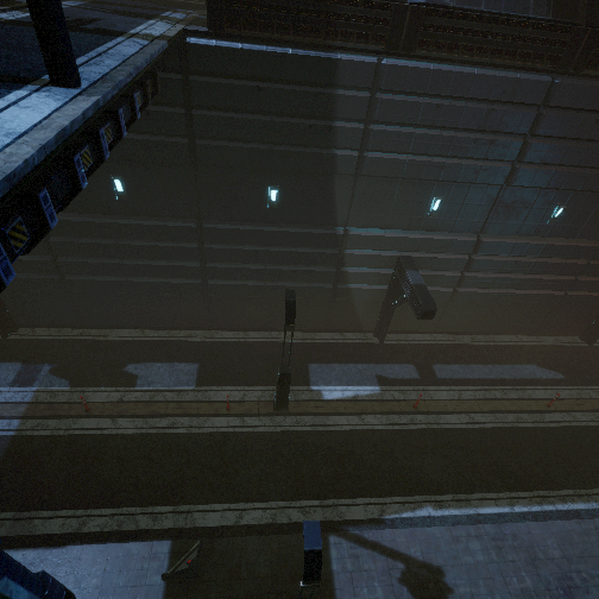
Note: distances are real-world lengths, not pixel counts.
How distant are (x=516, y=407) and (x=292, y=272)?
472 inches

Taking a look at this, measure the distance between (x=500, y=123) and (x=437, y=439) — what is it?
12.2 m

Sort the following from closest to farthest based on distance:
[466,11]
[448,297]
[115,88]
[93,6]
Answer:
[115,88], [466,11], [93,6], [448,297]

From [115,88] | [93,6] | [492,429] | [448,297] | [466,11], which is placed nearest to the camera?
[115,88]

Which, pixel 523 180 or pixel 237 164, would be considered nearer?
pixel 237 164

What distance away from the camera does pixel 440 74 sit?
12.7m

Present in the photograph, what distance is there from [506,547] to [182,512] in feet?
36.6

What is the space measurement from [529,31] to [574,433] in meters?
15.7

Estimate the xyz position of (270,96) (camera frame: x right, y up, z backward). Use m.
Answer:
(-0.93, 6.49, -12.74)

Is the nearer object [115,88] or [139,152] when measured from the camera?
[115,88]

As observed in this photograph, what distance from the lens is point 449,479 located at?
1418 centimetres

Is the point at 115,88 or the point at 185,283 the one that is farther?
the point at 185,283

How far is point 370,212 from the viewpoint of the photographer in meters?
15.8

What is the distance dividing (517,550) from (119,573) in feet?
42.5

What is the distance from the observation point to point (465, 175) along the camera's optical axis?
1491 centimetres

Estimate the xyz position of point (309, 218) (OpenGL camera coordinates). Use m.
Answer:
(0.42, 3.28, -15.80)

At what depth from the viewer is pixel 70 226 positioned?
592 inches

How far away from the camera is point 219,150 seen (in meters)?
13.7

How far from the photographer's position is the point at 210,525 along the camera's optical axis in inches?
479

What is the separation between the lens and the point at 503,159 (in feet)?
48.0

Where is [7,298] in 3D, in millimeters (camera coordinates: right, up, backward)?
(-13108, -24, -17219)

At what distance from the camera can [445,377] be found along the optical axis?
1822cm

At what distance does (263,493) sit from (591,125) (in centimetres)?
1770
